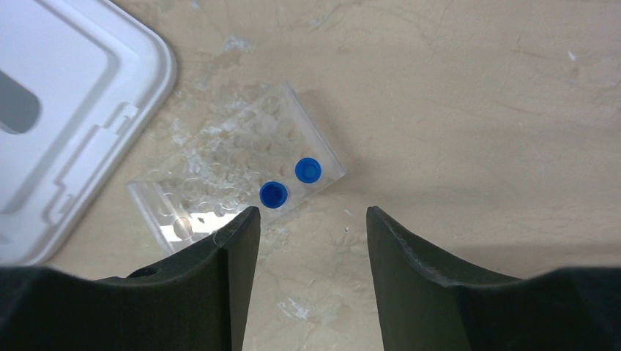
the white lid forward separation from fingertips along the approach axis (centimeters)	13.4
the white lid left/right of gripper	left
